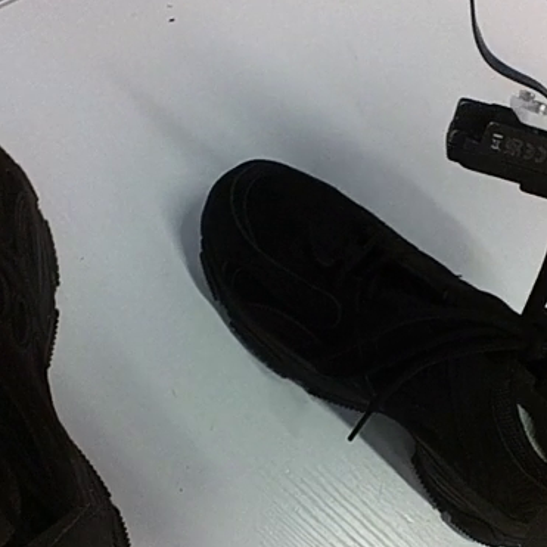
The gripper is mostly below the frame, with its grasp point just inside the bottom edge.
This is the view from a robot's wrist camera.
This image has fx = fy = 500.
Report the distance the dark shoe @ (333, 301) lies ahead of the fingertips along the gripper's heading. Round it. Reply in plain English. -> Approx. 15 cm.
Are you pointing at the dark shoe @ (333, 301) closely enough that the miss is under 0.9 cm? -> No
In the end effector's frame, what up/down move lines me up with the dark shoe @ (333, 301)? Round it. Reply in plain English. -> You'd move 2 cm down.
